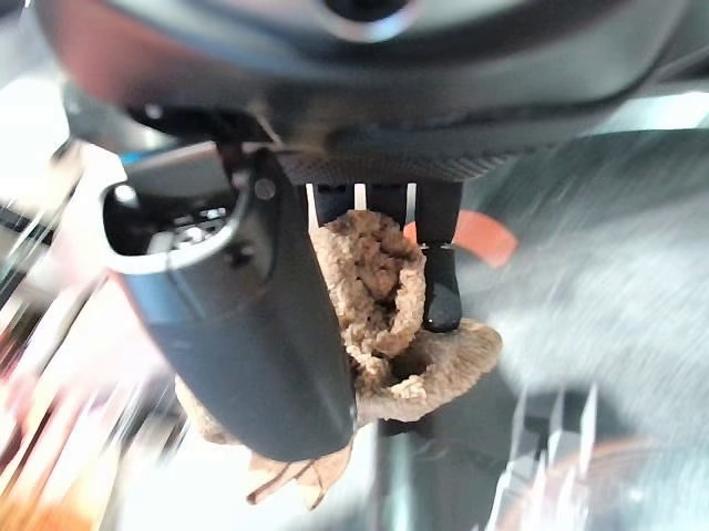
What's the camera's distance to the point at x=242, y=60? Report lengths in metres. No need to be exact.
0.04 m
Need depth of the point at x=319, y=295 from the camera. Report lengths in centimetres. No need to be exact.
6 cm
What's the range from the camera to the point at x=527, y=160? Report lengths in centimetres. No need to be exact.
19 cm
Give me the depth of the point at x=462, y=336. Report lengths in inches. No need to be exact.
4 in
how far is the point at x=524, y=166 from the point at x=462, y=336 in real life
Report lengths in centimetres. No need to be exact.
13 cm
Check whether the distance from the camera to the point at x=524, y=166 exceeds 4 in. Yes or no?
Yes
